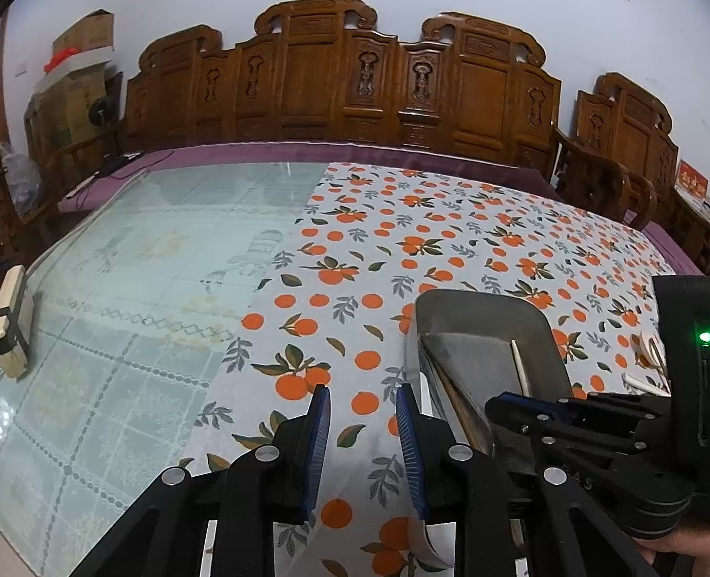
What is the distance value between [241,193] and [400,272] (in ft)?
1.130

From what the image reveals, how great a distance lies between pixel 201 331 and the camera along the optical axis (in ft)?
0.944

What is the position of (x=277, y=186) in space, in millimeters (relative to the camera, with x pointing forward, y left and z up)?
(542, 141, 188)

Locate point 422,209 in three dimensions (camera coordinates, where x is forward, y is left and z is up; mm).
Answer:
(486, -107, 127)

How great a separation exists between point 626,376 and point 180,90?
70.98 inches

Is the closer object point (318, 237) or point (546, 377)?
point (546, 377)

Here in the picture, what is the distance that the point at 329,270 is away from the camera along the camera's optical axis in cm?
35.4

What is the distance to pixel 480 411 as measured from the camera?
0.739 ft

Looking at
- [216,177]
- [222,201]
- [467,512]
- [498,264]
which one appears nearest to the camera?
[467,512]

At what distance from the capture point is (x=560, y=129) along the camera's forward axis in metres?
1.051

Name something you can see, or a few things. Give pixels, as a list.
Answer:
- cream box (8,328)

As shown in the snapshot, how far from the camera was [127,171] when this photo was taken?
105.5 centimetres

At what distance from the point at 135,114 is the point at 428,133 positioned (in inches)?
58.78

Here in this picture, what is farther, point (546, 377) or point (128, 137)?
point (128, 137)

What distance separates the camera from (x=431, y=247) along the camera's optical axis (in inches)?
15.93

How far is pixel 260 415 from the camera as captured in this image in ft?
0.724

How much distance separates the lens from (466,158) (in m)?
1.120
